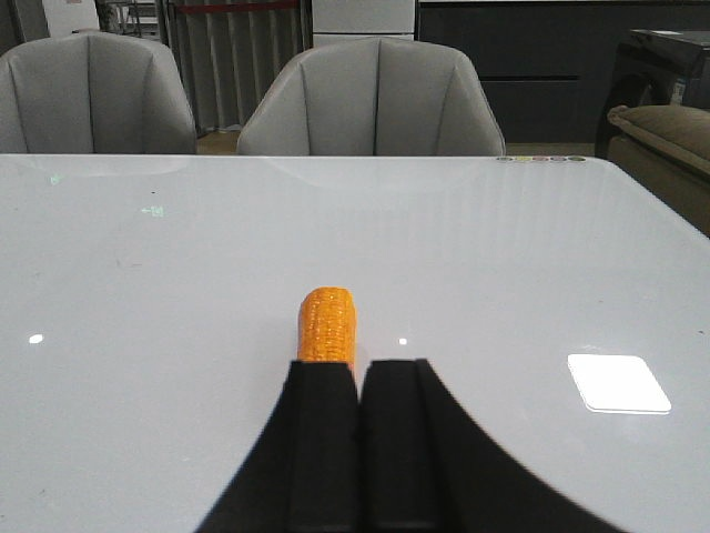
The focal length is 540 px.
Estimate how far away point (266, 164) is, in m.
0.851
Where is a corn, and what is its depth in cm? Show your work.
Pixel: (326, 325)
Edges: (298, 326), (356, 328)
Span in pixels = √((356 − 298)² + (328 − 326)²) = 58 px
True span ≈ 4.1 cm
Depth = focal length × true span / span in pixels = 540 × 4.1 / 58 = 38.2 cm
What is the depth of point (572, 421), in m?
0.356
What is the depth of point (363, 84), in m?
1.038
